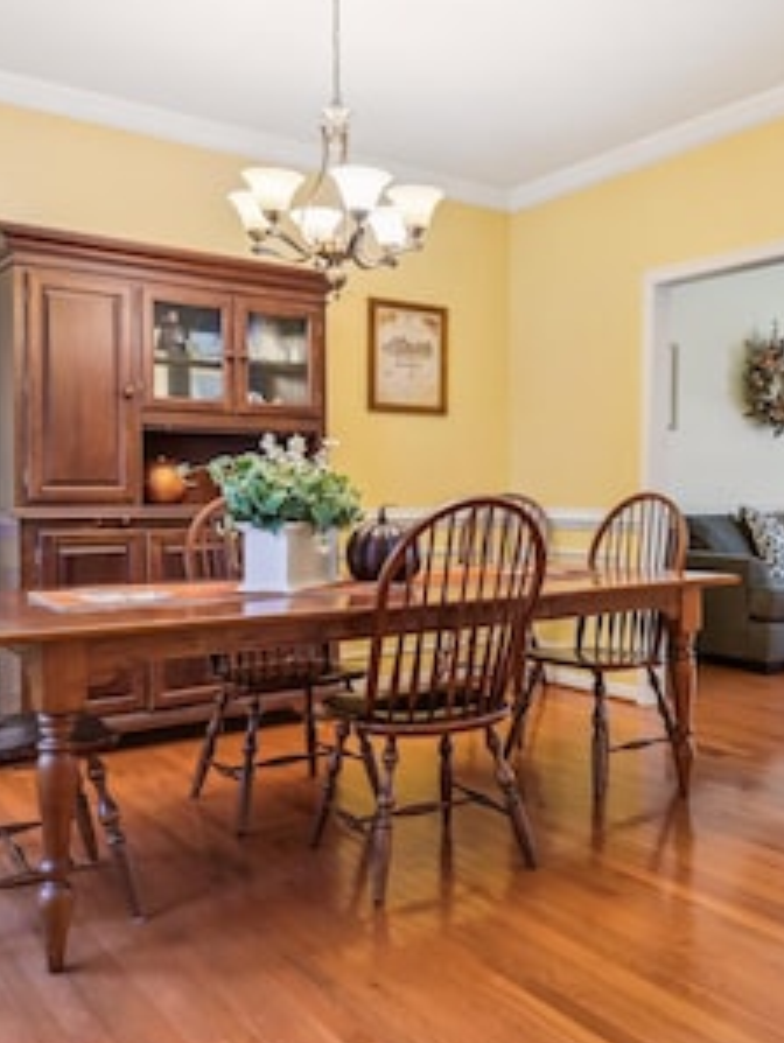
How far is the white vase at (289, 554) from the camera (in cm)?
286.3
